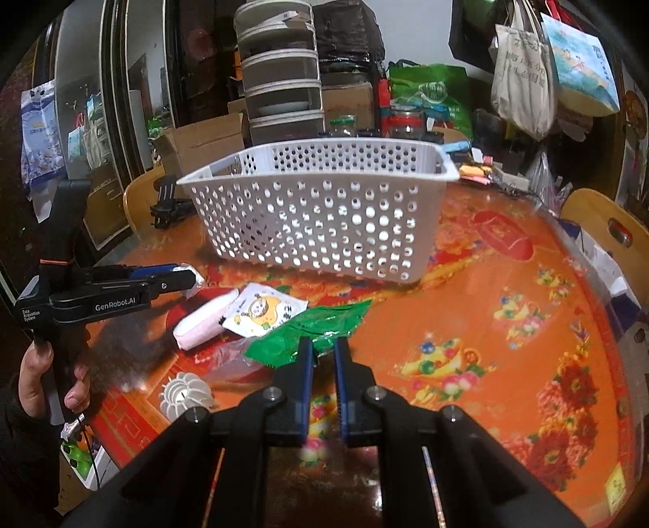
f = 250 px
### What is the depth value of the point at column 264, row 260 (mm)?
288

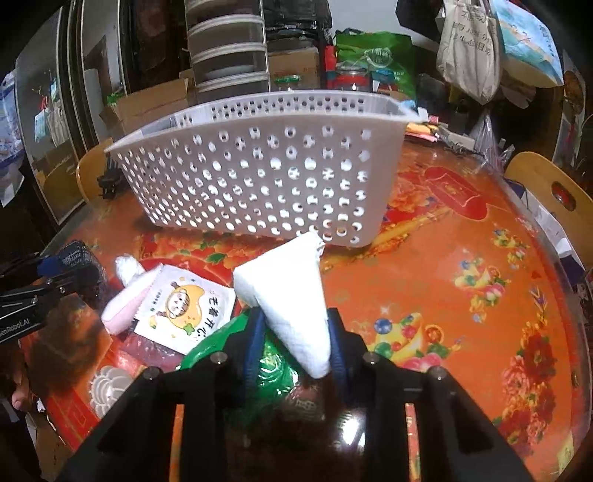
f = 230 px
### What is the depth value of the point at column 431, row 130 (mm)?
446

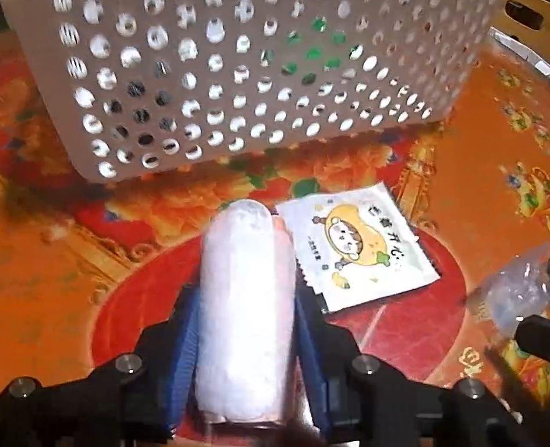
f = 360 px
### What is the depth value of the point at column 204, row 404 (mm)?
101

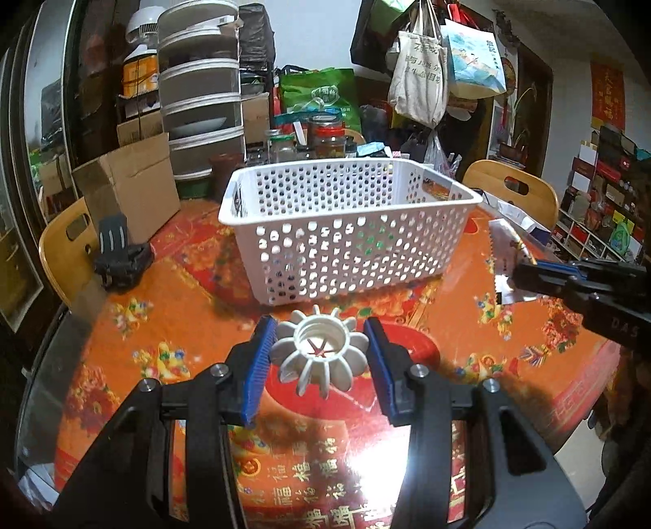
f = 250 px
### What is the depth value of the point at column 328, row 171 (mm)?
401

